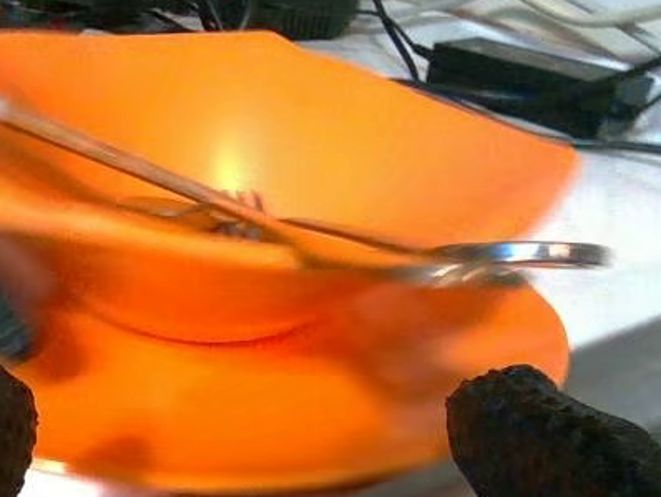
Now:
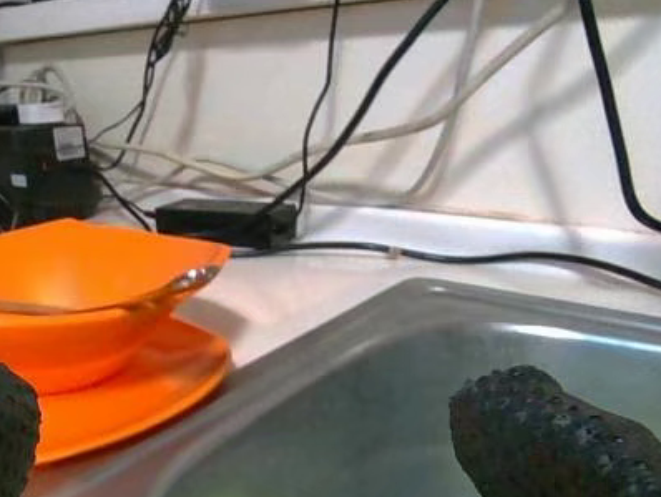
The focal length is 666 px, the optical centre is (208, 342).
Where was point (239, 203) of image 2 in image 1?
[561, 60]
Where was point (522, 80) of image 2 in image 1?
out of view
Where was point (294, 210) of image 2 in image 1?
[657, 88]
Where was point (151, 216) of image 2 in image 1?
[424, 55]
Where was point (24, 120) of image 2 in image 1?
out of view
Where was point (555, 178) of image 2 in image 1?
out of view
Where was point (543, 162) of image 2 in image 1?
out of view
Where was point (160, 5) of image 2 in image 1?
out of view
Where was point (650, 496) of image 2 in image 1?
on the gripper
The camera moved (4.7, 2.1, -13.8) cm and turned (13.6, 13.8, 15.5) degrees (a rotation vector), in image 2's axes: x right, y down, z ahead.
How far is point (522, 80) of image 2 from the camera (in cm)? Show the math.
Match in image 1: out of view, so can't triangulate
Depth: about 48.7 cm
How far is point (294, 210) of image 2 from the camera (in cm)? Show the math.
Match in image 1: (657, 88)
Lens distortion: small
With the camera's turn undone = (657, 88) rotated by (-13.6, -13.8, -15.5) degrees = (385, 201)
Shift in x = 385 - 294 = 91 px
Pixels from centre = 385 - 208 = 177 px
Depth = (focal length * move right - pixels from centre * move ahead) / shift = (666 * 4.7 - 177 * (-13.8)) / 91 = (3130.2 - (-2442.6)) / 91 = 5572.8 / 91 = 61.2 cm
